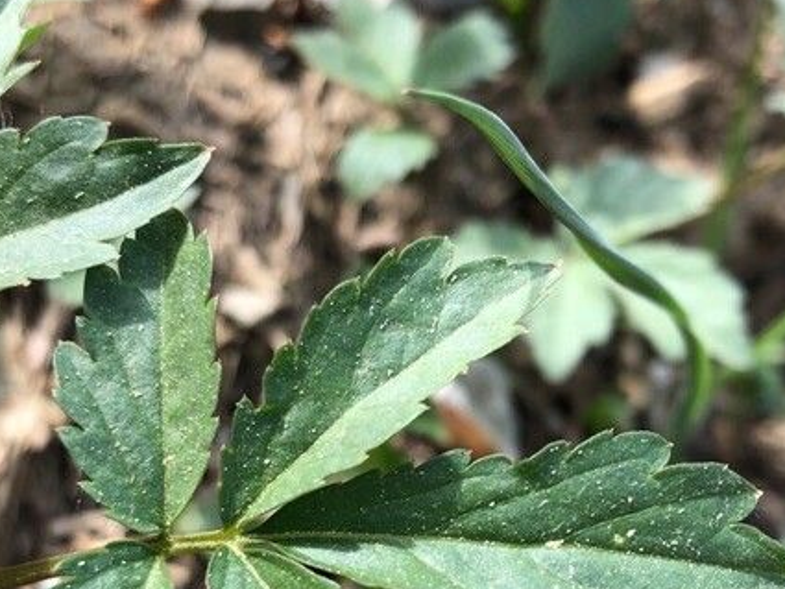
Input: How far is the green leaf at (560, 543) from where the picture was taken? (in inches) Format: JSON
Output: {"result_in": 7}
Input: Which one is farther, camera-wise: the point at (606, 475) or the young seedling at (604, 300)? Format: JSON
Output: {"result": "young seedling at (604, 300)"}
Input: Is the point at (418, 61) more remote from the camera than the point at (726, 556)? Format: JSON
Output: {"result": true}
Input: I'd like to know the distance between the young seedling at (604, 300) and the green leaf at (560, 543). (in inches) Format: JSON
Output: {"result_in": 4}
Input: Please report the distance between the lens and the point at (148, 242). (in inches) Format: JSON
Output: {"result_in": 8}
